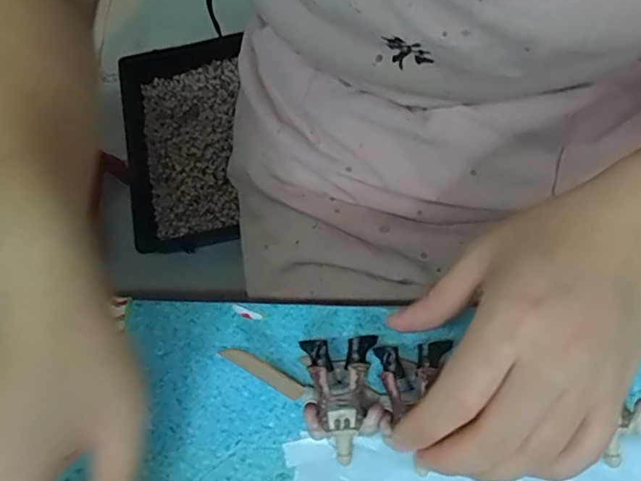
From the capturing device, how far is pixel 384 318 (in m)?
0.28

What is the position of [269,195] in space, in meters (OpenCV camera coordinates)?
(-0.044, -0.038, 0.445)

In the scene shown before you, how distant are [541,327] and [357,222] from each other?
24.2 centimetres

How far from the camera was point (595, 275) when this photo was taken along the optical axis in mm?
209

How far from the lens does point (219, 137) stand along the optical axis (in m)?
1.08

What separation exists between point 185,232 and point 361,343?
84.8 cm

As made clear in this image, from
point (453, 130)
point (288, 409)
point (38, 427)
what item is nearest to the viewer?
point (38, 427)

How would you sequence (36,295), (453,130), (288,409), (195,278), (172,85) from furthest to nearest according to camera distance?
(172,85) > (195,278) > (453,130) > (288,409) > (36,295)

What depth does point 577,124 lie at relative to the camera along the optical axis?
14.33 inches

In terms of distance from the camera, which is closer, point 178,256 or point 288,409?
point 288,409

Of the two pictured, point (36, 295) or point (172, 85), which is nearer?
point (36, 295)

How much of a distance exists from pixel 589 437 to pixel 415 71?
22.5 cm

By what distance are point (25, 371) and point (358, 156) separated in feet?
0.89

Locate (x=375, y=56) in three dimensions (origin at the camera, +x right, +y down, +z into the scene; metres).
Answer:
(0.034, -0.114, 0.326)

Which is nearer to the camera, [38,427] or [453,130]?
[38,427]

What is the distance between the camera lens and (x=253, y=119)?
47.1 centimetres

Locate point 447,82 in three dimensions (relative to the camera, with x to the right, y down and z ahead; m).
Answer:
(0.080, -0.100, 0.334)

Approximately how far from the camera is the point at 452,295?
0.24 metres

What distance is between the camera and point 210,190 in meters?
1.06

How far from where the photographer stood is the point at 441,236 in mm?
417

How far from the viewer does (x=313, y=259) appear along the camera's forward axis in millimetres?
439

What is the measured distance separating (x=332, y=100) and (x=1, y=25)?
0.21 m
